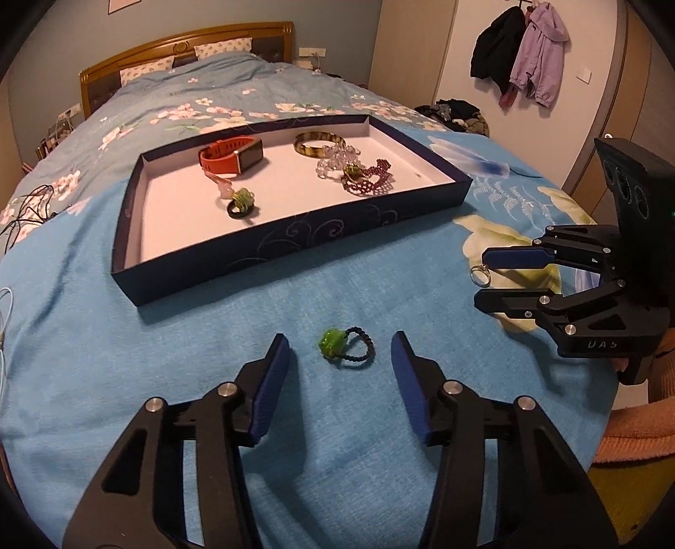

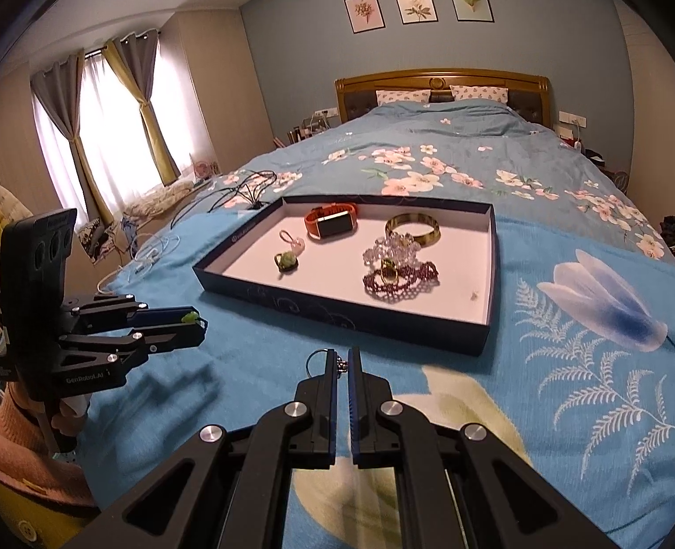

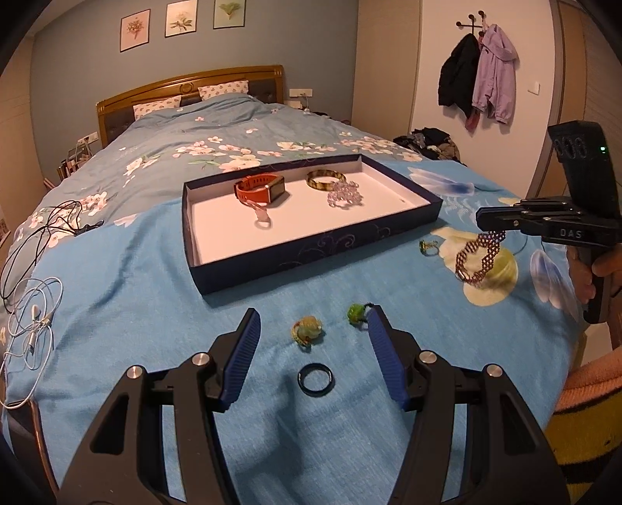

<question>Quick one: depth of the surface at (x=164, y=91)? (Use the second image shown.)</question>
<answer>Depth: 70.0 inches.</answer>
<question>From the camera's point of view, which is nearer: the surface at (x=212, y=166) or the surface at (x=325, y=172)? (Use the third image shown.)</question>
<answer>The surface at (x=325, y=172) is closer.</answer>
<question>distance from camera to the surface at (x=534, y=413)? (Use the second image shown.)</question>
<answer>4.5 inches, roughly.</answer>
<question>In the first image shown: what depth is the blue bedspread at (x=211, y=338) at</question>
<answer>4.9 inches from the camera.</answer>
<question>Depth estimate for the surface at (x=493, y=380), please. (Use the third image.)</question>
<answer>Depth: 2.1 inches.</answer>
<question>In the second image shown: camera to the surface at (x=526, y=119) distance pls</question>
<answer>Approximately 53.9 inches.</answer>
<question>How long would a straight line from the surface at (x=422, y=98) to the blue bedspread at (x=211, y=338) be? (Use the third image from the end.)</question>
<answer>Straight line: 89.4 inches.</answer>
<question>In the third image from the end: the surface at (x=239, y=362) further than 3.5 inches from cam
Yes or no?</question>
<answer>Yes</answer>
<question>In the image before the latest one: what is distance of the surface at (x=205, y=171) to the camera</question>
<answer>I'd estimate 90.9 inches.</answer>
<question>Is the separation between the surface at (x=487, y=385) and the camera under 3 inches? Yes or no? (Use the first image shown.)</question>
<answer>No</answer>
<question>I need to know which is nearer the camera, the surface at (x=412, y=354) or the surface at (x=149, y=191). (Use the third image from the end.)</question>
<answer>Closer: the surface at (x=412, y=354)</answer>
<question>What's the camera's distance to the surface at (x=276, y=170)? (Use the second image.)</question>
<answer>43.8 inches, roughly.</answer>
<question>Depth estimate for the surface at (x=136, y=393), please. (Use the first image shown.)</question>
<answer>Roughly 3.7 inches from the viewpoint.</answer>
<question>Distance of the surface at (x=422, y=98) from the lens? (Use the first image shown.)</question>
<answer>Roughly 67.1 inches.</answer>
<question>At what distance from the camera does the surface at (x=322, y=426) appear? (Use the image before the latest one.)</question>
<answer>Close to 2.8 inches.</answer>
